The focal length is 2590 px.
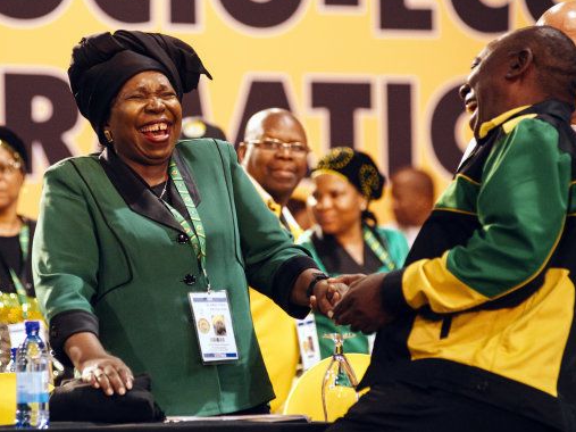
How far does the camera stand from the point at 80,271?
273 inches

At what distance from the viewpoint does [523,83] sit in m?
5.91

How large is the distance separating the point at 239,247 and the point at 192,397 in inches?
24.9

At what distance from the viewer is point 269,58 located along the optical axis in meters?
15.1

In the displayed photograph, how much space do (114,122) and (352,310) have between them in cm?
169

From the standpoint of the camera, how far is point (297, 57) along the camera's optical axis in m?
15.1

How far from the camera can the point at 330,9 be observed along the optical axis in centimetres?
1526

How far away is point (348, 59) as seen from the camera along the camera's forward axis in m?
15.2

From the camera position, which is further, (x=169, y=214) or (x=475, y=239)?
(x=169, y=214)

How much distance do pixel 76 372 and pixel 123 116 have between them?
32.1 inches

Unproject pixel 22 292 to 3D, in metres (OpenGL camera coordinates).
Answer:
(-1.23, -0.35, -11.95)

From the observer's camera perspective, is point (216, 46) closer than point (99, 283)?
No

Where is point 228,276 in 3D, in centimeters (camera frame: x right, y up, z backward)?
(-17, -17, -732)

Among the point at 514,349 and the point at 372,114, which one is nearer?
the point at 514,349

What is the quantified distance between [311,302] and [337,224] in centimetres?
628

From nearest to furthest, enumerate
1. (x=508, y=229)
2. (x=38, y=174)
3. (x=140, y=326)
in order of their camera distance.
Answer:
(x=508, y=229), (x=140, y=326), (x=38, y=174)

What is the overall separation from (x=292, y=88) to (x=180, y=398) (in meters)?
8.16

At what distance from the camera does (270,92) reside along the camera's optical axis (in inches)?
590

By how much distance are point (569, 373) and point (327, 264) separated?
24.2 feet

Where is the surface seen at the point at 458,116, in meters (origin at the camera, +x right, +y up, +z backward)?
(1.01, 0.59, -15.38)

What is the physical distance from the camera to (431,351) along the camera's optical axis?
5668 mm

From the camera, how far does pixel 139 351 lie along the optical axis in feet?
22.9

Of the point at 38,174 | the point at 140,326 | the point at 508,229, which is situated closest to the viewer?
the point at 508,229
